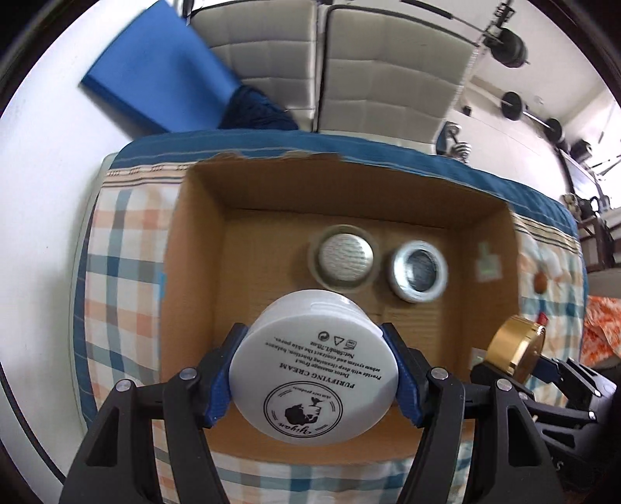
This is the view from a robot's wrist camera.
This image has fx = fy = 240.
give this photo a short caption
a gripper holds a tub of cream above an open cardboard box.

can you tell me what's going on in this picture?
a black and blue gripper is holding a round container over an open box on a checked cloth, with chairs and weights in the background.

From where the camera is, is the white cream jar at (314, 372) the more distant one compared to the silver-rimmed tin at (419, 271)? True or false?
False

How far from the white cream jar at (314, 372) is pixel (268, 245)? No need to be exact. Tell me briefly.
Between pixel (268, 245) and the white cream jar at (314, 372), the distance is 22 cm.

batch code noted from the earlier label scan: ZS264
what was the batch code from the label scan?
ZS264

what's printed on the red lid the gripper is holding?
the lid is actually white, and it has a round black logo and the words purifying cream on it.

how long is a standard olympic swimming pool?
an olympic pool is 50 metres long.

